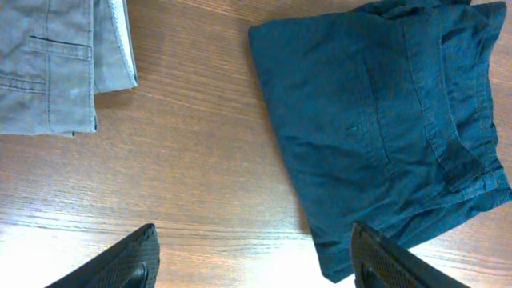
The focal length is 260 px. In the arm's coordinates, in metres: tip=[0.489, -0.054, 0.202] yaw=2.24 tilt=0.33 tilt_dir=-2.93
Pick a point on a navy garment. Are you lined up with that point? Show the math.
Navy garment: at (374, 76)
Where the gripper would land: (228, 144)
Gap right in the picture: about 0.162 m
Gap up in the picture: about 0.079 m
Picture right, in the arm's axes = (cos(yaw), sin(yaw)) = (cos(2.24), sin(2.24)) = (-0.620, 0.784)
Picture up, in the arm's axes = (-sin(yaw), cos(yaw)) = (-0.784, -0.620)
Move = gap right * picture right + gap up * picture up = 0.162 * (-0.620, 0.784) + 0.079 * (-0.784, -0.620) = (-0.162, 0.078) m
New position = tip + move = (0.489, -0.054) + (-0.162, 0.078) = (0.327, 0.024) m
Distance to move = sqrt((-0.162)^2 + 0.078^2) = 0.180 m
Lined up (within 0.02 m)? 0.180 >= 0.02, so no
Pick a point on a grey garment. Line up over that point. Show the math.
Grey garment: at (66, 55)
Where the gripper would land: (228, 144)
Gap right in the picture: about -0.141 m
Gap up in the picture: about 0.087 m
Picture right, in the arm's axes = (cos(yaw), sin(yaw)) = (cos(2.24), sin(2.24)) = (-0.620, 0.784)
Picture up, in the arm's axes = (-sin(yaw), cos(yaw)) = (-0.784, -0.620)
Move = gap right * picture right + gap up * picture up = -0.141 * (-0.620, 0.784) + 0.087 * (-0.784, -0.620) = (0.019, -0.164) m
New position = tip + move = (0.489, -0.054) + (0.019, -0.164) = (0.508, -0.218) m
Distance to move = sqrt(0.019^2 + (-0.164)^2) = 0.165 m
Lined up already (within 0.02 m)? 0.165 >= 0.02, so no
